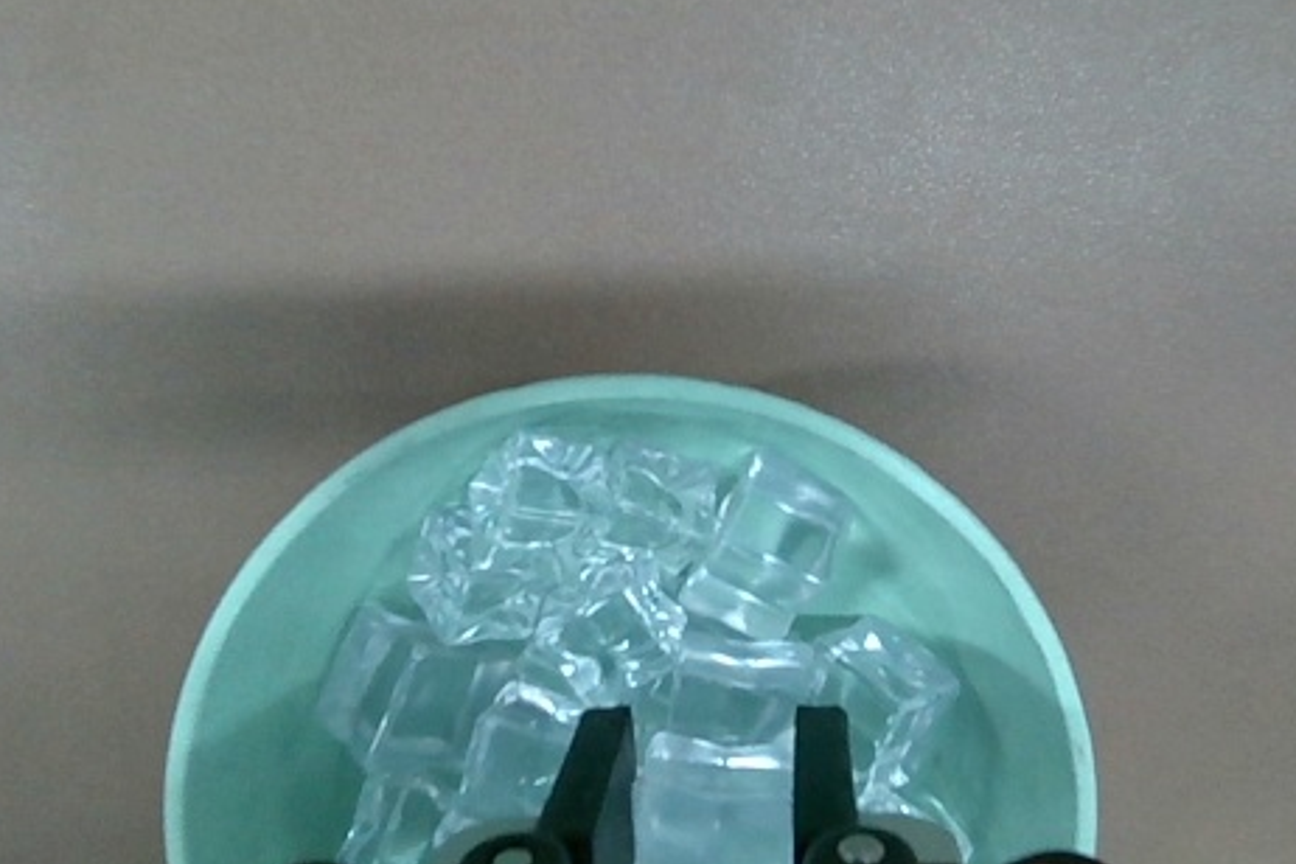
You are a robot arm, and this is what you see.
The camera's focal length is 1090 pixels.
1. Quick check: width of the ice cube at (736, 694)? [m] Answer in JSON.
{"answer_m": 0.024}
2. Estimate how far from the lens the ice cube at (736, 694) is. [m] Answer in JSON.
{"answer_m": 0.188}
